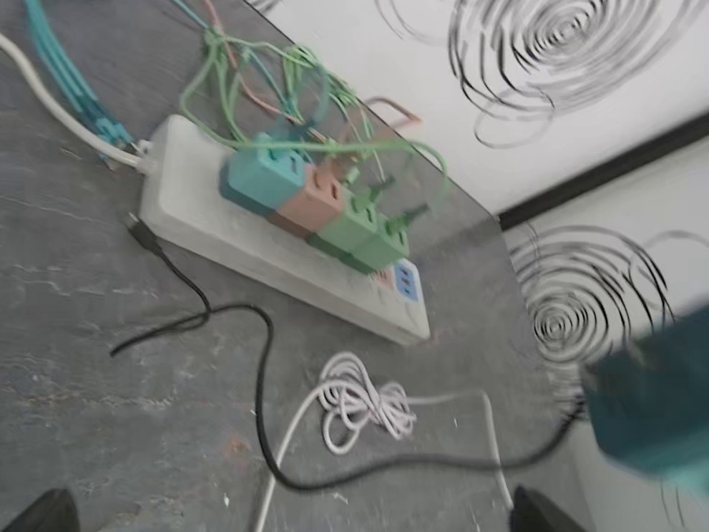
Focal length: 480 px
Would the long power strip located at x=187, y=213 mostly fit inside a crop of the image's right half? No
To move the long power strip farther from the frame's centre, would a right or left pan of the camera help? Right
